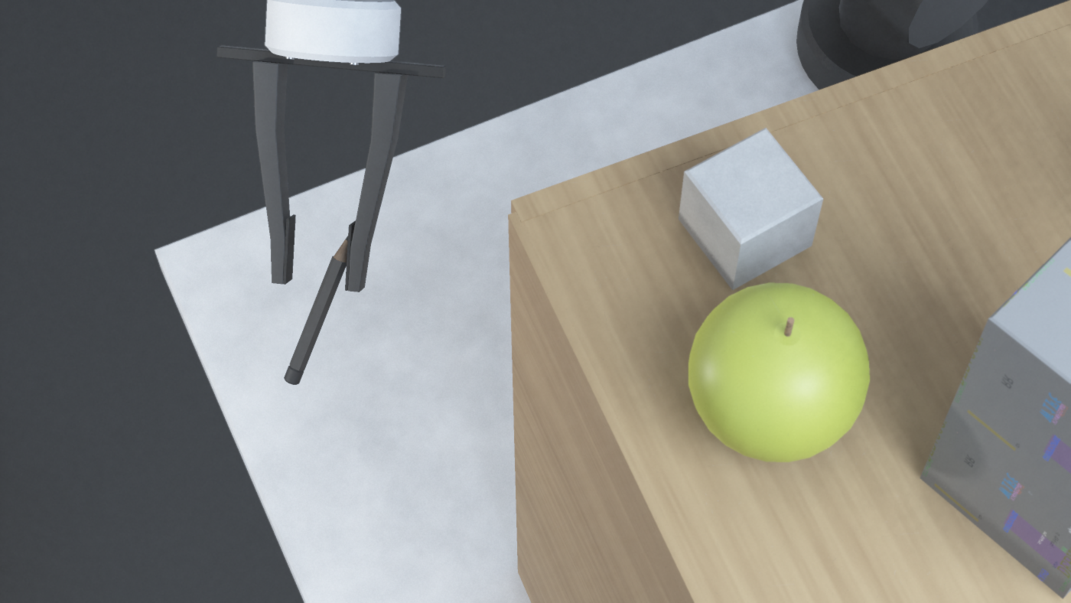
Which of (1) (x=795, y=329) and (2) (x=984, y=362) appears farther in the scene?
(1) (x=795, y=329)

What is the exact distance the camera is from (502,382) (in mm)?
1195

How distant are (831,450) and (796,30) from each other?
638mm

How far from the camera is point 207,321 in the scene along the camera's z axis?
3.988 feet

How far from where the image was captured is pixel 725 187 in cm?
74.4

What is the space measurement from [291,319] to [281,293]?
0.02m

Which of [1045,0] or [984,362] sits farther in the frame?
[1045,0]

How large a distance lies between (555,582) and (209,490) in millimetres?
984

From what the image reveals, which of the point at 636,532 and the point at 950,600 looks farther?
the point at 636,532

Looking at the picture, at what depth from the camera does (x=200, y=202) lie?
2093 mm

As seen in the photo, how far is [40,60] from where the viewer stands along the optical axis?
7.158 feet

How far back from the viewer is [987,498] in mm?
697

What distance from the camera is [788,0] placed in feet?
7.28

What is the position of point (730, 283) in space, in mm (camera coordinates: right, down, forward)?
(76, -7, 763)

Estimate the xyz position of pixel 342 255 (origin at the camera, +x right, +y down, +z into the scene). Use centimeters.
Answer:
(-10.3, -2.4, 104.7)

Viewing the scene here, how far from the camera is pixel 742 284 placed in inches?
30.13

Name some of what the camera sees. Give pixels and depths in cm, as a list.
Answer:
- block (749,208): 73.9 cm

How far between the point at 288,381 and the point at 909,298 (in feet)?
1.35
